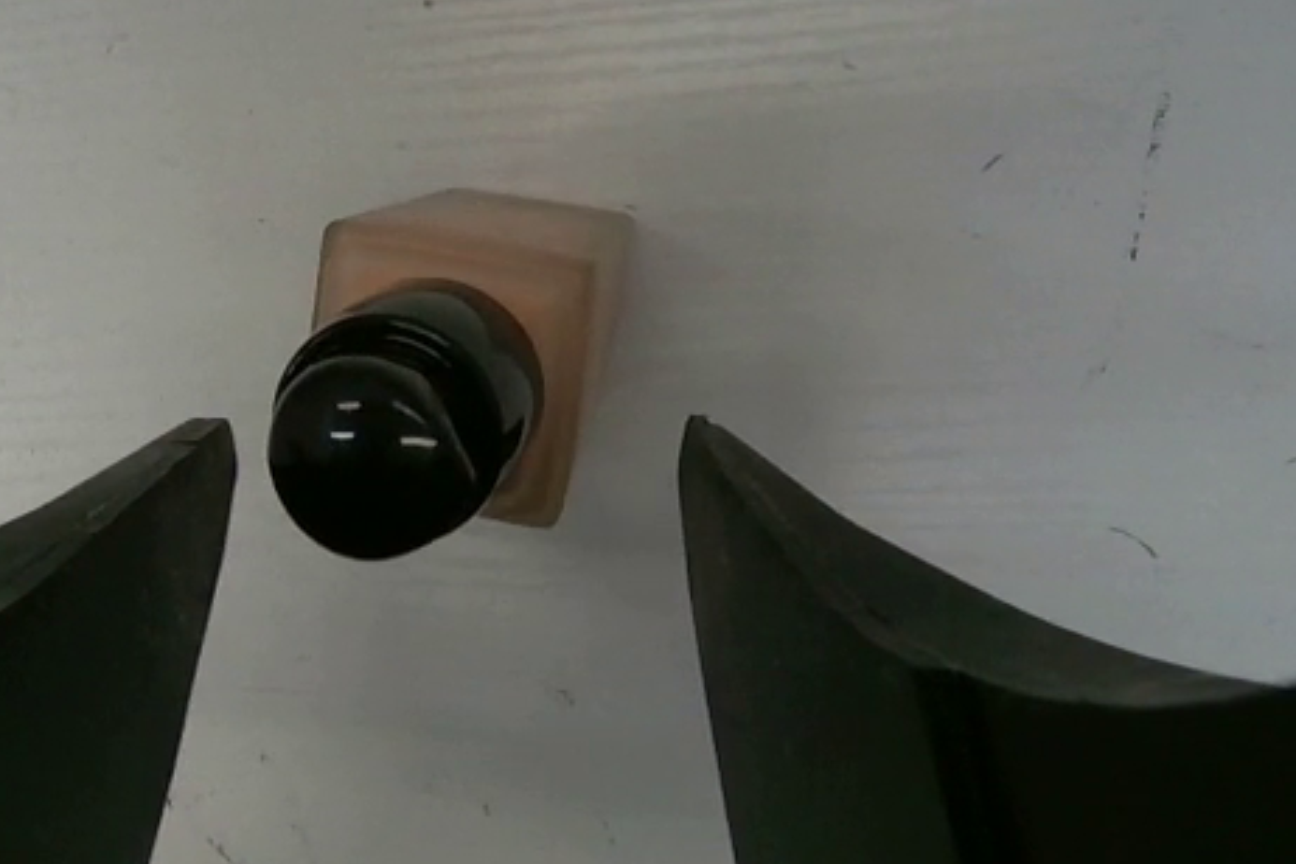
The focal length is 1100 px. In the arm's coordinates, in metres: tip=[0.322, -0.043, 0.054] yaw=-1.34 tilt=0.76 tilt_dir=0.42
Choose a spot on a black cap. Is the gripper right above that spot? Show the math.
Black cap: at (402, 402)
Spot straight below the gripper: (453, 450)
Gap right in the picture ≈ 0.007 m (measured parallel to the ground, though from here the point appears left of the landing spot)
Gap up in the picture ≈ 0.018 m
Picture right, in the arm's axes = (cos(yaw), sin(yaw)) = (cos(-1.34), sin(-1.34)) = (0.229, -0.973)
Picture up, in the arm's axes = (-sin(yaw), cos(yaw)) = (0.973, 0.229)
Move = gap right * picture right + gap up * picture up = 0.007 * (0.229, -0.973) + 0.018 * (0.973, 0.229) = (0.019, -0.003) m
New position = tip + move = (0.322, -0.043) + (0.019, -0.003) = (0.341, -0.046) m
Distance to move = sqrt(0.019^2 + (-0.003)^2) = 0.019 m
Lined up (within 0.02 m)? 0.019 < 0.02, so yes
